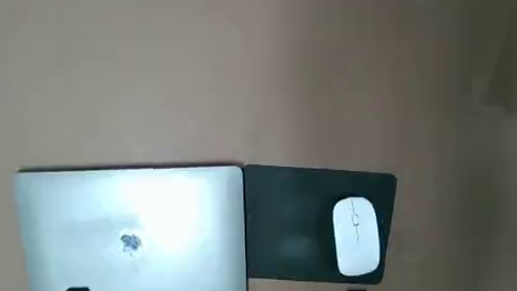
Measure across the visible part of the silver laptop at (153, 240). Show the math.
Real span ~ 30.2 cm
Edges: (24, 244), (243, 238)
Span in the image = sqrt((243 - 24)**2 + (244 - 238)**2) = 219 px
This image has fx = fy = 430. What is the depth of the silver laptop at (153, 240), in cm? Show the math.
Distance = focal length * real span / span in the image = 430 * 30.2 / 219 = 59.3 cm
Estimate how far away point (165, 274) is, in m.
0.594
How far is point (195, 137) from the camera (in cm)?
56.7
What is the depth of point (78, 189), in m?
0.570
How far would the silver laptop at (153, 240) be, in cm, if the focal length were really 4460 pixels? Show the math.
Distance = focal length * real span / span in the image = 4460 * 30.2 / 219 = 615.0 cm
